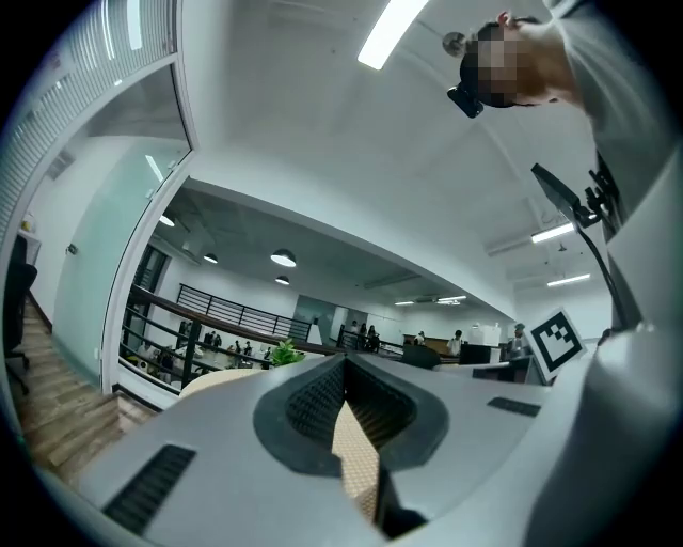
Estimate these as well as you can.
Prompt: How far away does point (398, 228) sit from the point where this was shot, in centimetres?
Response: 204.1 cm

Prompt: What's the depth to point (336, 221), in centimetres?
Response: 167.3 cm

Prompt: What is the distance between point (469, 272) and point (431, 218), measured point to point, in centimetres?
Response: 128.4 cm

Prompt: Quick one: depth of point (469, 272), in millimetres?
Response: 2593 mm

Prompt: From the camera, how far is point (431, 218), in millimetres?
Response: 2435 mm

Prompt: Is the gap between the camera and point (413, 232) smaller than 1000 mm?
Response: nope

